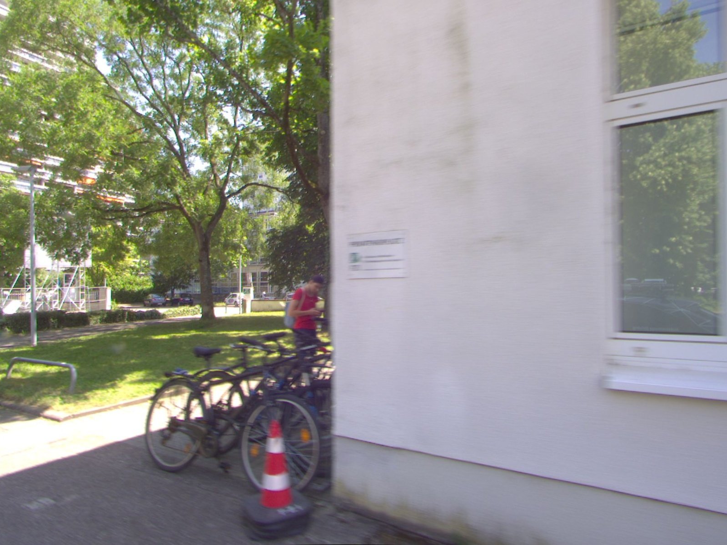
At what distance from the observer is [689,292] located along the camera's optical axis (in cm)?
283

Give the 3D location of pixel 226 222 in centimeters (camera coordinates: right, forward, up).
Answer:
(-755, 2415, 265)

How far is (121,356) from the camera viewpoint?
353 inches

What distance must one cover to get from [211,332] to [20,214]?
23.3ft

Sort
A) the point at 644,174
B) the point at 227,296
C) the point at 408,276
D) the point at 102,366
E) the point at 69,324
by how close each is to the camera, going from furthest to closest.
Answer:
the point at 227,296
the point at 69,324
the point at 102,366
the point at 644,174
the point at 408,276

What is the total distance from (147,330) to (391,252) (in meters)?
14.9

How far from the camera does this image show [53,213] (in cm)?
1490

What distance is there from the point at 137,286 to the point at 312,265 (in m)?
46.9

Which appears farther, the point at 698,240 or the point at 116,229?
the point at 116,229

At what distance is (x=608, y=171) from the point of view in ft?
7.47

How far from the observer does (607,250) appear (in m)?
2.22

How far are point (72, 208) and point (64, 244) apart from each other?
189 centimetres

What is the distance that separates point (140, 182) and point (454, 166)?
14.3 m

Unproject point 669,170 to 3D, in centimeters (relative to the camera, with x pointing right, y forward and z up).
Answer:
(190, 289, 61)

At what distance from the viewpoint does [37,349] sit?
10.1 metres

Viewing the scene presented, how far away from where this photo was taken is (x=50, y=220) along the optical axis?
16442 mm

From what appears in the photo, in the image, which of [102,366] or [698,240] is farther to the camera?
[102,366]

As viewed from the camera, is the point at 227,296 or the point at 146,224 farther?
the point at 227,296

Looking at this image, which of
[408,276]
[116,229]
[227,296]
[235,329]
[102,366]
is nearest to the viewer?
[408,276]

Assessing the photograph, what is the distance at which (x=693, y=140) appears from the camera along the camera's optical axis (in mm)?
2835

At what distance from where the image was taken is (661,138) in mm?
2915

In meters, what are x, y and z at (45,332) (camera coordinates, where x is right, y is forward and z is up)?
(-11.19, 15.11, -2.04)

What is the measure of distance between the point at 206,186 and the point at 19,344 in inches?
514
